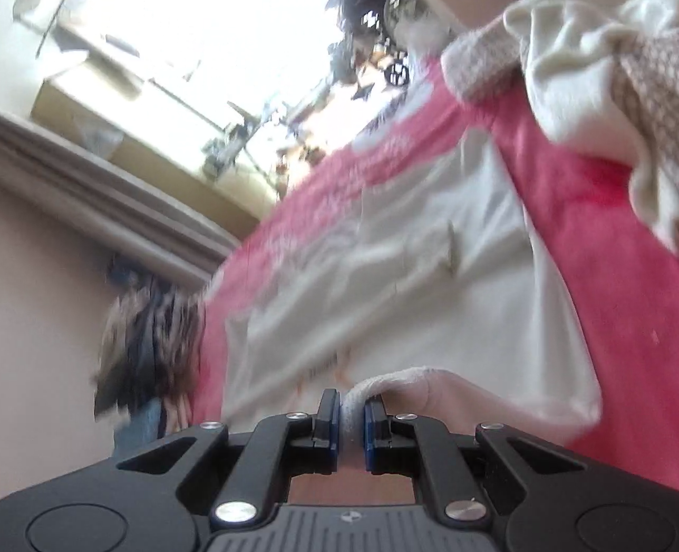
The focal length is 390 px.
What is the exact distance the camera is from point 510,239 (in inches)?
13.06

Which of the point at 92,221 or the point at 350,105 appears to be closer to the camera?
the point at 92,221

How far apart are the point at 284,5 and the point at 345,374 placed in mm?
3212

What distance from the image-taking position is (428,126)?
0.56 meters

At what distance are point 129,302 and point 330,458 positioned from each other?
0.81 metres

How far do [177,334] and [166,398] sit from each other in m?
0.14

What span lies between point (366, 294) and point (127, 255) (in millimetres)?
1581

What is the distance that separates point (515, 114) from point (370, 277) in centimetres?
27.7

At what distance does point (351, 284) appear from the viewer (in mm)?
470

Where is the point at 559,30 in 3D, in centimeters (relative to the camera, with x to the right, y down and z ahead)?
(24.5, -28.7, 33.3)

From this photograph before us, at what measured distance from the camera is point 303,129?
286.0 cm

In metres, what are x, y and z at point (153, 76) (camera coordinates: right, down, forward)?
(-1.296, -1.412, 2.277)

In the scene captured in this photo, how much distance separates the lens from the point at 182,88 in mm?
2497

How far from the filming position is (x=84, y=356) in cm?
143.4

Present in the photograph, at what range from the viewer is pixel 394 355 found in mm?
371

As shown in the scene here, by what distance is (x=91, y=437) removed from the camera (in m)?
1.26

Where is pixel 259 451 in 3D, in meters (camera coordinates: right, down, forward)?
(-0.017, 0.037, 0.076)

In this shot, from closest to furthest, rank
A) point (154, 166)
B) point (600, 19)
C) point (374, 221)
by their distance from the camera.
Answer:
1. point (600, 19)
2. point (374, 221)
3. point (154, 166)

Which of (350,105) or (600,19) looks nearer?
(600,19)

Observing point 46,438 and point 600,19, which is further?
point 46,438

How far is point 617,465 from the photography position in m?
0.18

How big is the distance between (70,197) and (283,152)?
5.990 ft

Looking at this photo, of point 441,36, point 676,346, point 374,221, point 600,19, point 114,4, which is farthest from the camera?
point 114,4
